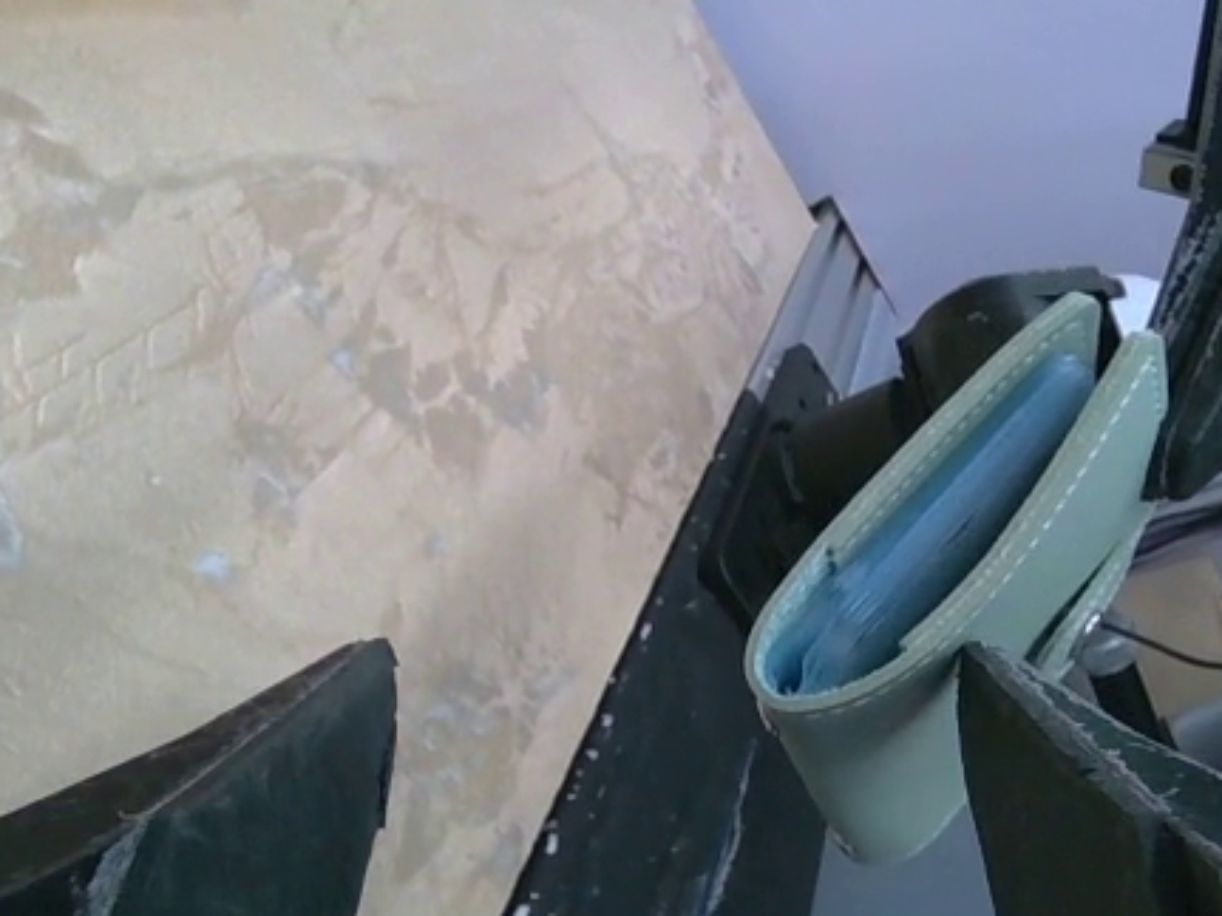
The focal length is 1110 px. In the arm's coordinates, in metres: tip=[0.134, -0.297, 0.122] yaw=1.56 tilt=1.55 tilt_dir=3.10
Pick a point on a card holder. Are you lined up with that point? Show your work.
Card holder: pixel (874, 738)
Going straight down, the gripper lands at: (162, 867)
Error right in the image ≈ 0.015 m
Error up in the image ≈ -0.010 m (as if seen from straight overhead; perspective puts the point's pixel above the landing spot)
Image right, in the arm's axes = (cos(yaw), sin(yaw)) = (cos(1.56), sin(1.56)) = (0.011, 1.000)
Image up, in the arm's axes = (-sin(yaw), cos(yaw)) = (-1.000, 0.011)
Move = error right × image right + error up × image up = 0.015 × (0.011, 1.000) + (-0.010) × (-1.000, 0.011) = (0.010, 0.015) m
New position = tip + move = (0.134, -0.297) + (0.010, 0.015) = (0.144, -0.282) m
Distance to move = √(0.010² + 0.015²) = 0.018 m
Lined up (within 0.02 m)? 0.018 < 0.02, so yes
